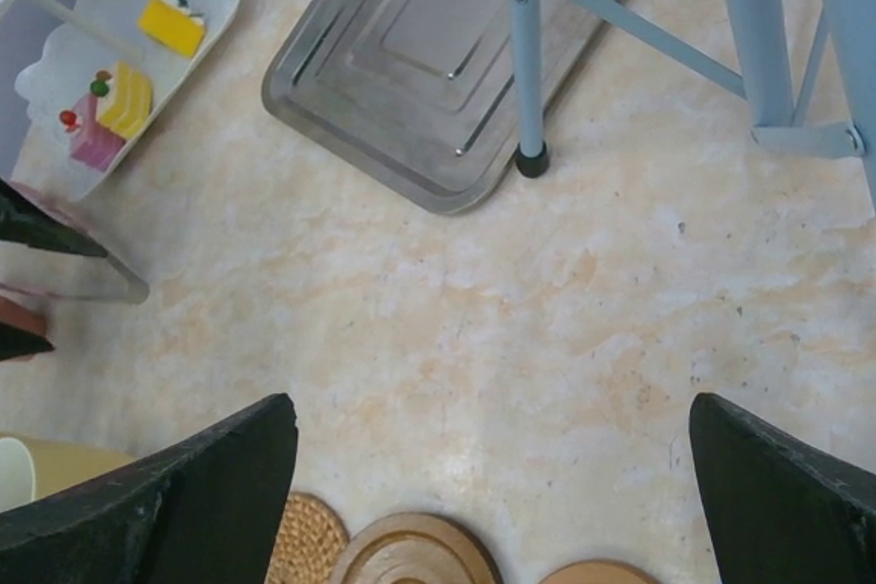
[request] I need the approach-axis distance from the fingertips to the yellow cup.
[a] 10.7 centimeters [b] 22.6 centimeters
[reply] a
[request] Is the yellow cup to your left, gripper-wise?
[a] No [b] Yes
[reply] b
